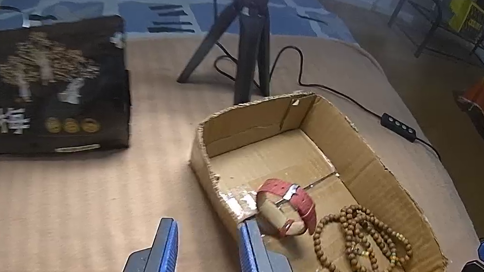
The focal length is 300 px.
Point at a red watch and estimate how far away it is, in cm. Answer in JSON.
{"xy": [286, 226], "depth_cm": 24.1}
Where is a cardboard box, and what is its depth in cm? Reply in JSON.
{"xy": [295, 137], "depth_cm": 35.0}
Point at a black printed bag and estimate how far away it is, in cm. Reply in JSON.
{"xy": [41, 89], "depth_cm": 23.6}
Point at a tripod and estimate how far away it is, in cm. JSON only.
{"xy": [249, 5], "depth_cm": 25.0}
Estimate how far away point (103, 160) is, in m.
0.29
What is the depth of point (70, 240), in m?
0.24
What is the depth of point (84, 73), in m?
0.23
